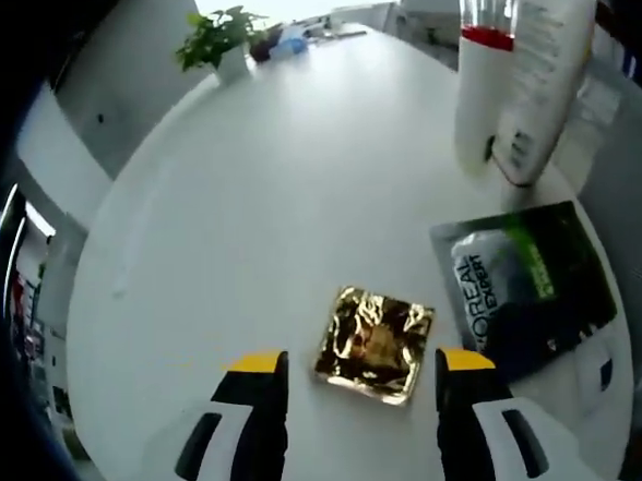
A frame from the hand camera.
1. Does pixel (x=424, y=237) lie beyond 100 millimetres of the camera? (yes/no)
yes
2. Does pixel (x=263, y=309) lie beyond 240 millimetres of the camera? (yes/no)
no
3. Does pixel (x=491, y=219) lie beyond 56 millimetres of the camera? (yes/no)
yes
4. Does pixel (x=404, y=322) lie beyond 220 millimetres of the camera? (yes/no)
no
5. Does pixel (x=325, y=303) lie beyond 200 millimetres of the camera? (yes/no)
no
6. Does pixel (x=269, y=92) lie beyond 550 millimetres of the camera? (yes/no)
no
